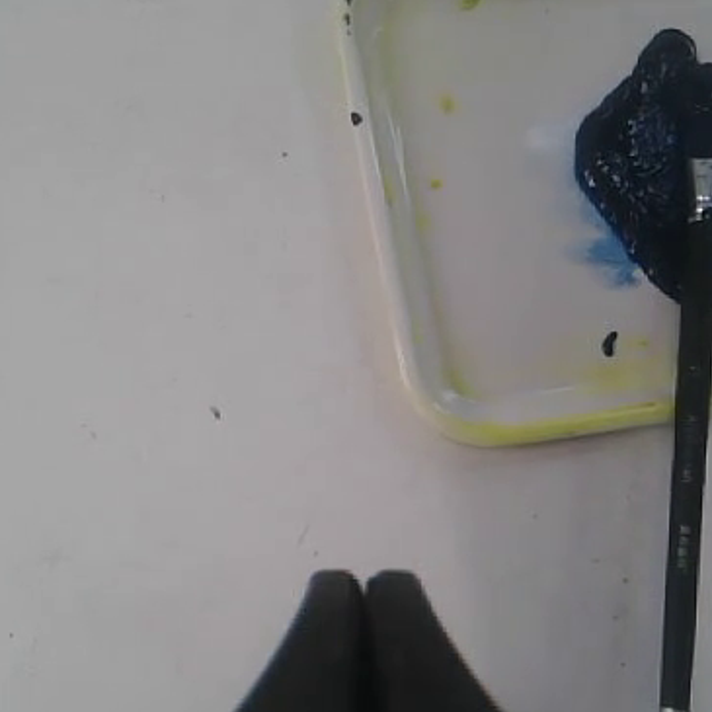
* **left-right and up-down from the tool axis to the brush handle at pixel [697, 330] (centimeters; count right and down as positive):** [13, 3]
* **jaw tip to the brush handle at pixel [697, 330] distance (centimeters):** 27
